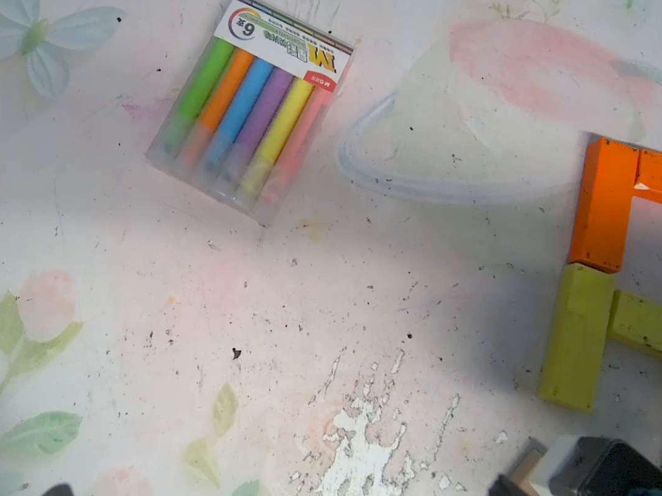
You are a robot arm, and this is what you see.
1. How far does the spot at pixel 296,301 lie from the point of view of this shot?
29.1cm
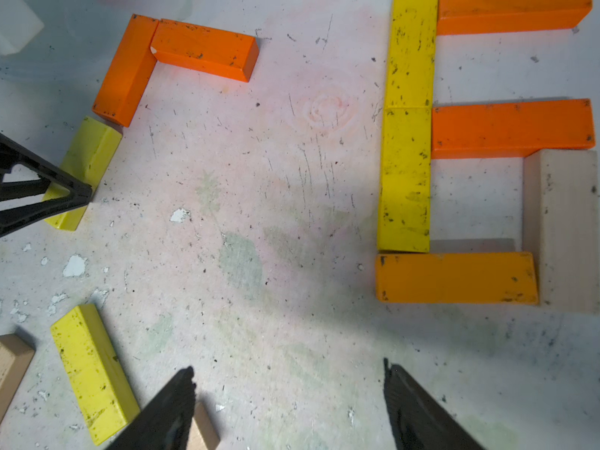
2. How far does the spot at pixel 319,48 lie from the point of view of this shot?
21.1cm
